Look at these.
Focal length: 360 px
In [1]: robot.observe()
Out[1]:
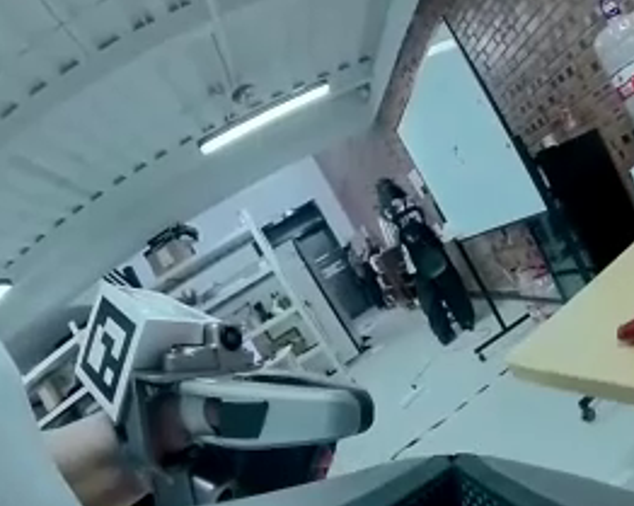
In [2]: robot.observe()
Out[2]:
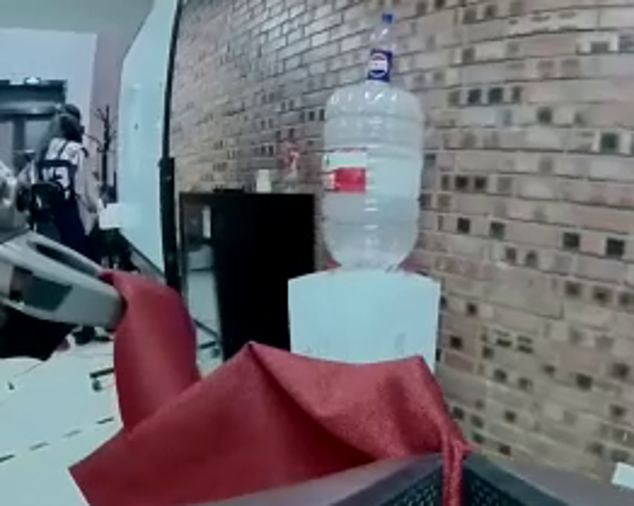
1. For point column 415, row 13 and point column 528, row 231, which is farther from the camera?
point column 415, row 13
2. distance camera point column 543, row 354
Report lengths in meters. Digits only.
0.80
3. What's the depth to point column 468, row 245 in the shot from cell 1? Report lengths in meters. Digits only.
2.59
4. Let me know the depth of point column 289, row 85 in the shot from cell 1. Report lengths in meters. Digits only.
3.66
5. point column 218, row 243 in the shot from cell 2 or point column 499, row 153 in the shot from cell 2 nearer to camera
point column 499, row 153 in the shot from cell 2
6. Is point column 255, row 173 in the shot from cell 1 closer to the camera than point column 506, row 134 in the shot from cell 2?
No.
